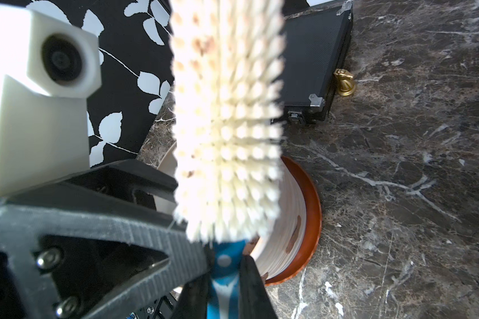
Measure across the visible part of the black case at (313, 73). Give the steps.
Physical size ≈ 20.5 cm
Endpoints: (310, 122), (319, 11)
Size in pixels = √((319 - 310)² + (122 - 11)²) = 111 px
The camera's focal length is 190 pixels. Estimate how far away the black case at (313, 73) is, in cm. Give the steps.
Distance from the camera = focal length × physical size / size in pixels = 190 × 20.5 / 111 = 35.1 cm
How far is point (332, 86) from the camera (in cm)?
33.5
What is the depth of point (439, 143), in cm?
25.5
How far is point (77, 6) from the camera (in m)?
0.488
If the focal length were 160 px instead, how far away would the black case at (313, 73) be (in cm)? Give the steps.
Distance from the camera = focal length × physical size / size in pixels = 160 × 20.5 / 111 = 29.5 cm
